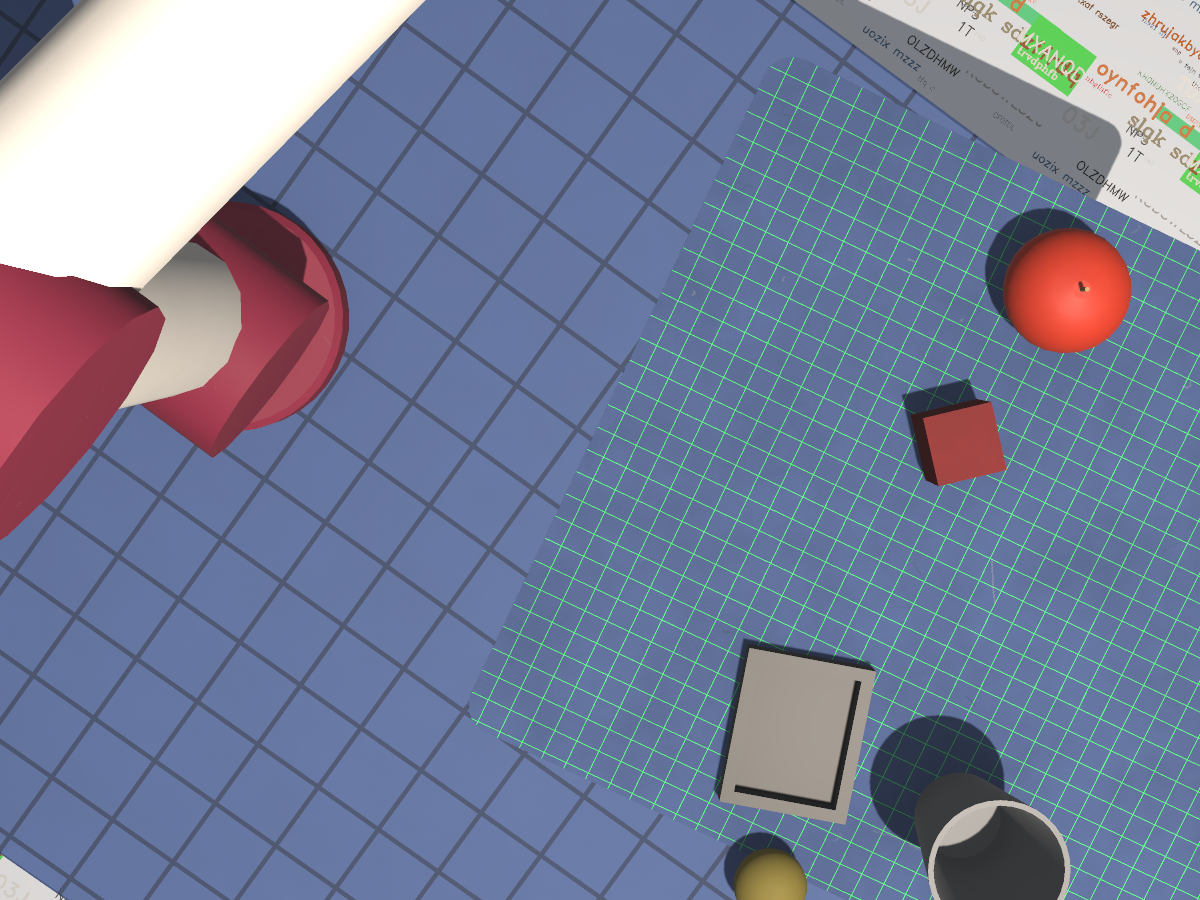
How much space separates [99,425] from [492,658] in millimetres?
485

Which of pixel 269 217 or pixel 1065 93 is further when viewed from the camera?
pixel 1065 93

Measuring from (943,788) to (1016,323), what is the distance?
270 mm

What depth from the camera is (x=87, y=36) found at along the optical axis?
0.553 m

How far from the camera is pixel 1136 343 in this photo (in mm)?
1063

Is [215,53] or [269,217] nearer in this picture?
[215,53]

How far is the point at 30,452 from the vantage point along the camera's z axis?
554 millimetres

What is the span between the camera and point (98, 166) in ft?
1.798

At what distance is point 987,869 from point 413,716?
0.347m

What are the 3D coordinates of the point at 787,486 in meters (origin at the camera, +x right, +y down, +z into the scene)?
(0.110, 0.021, 1.068)

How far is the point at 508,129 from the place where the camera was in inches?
41.45

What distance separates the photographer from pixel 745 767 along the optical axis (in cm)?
107.6

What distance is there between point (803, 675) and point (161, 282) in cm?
49.2

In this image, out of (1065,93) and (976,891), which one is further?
(1065,93)

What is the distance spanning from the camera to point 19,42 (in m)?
1.048

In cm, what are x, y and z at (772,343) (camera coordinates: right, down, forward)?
(10.1, -6.2, 106.2)

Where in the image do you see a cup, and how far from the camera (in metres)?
[988, 843], 1.079 metres

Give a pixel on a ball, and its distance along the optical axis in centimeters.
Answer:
[770, 877], 104.3 centimeters

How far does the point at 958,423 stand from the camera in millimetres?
1026
